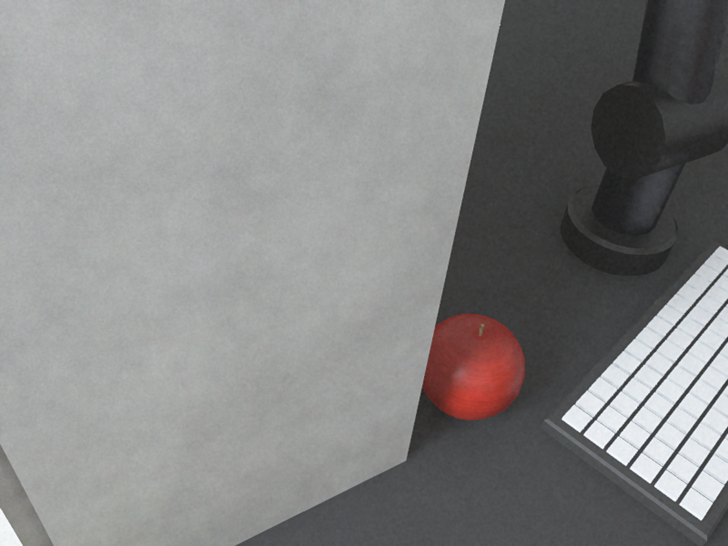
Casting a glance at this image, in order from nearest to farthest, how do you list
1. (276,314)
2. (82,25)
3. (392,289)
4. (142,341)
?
(82,25) < (142,341) < (276,314) < (392,289)

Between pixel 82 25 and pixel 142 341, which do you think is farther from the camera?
pixel 142 341

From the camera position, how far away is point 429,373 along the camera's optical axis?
511 mm

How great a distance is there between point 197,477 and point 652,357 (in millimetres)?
380

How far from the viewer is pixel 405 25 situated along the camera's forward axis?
0.848 feet

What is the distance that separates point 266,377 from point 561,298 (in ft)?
1.204

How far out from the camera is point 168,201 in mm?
255

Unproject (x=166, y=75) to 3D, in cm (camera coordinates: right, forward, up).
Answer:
(-6.2, 22.3, 6.2)

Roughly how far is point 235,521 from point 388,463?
0.116m

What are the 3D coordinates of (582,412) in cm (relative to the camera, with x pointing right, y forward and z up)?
(16.4, 53.3, -10.5)

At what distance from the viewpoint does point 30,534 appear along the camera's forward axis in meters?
0.347

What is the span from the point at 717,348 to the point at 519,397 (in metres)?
0.177

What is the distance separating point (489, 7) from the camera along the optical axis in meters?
0.274

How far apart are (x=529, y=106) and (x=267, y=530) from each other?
2.014 feet

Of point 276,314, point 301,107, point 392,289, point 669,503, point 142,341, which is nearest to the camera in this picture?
point 301,107

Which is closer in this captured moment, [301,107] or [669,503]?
[301,107]

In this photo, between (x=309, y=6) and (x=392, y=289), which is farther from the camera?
(x=392, y=289)

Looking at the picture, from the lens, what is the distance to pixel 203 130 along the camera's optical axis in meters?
0.243

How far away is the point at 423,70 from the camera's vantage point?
277 millimetres

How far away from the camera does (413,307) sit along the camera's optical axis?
15.14 inches

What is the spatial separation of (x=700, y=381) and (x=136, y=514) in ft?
1.413

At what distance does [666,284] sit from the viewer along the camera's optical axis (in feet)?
2.182

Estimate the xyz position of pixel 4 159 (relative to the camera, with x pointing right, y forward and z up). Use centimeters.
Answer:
(-10.8, 21.3, 3.4)
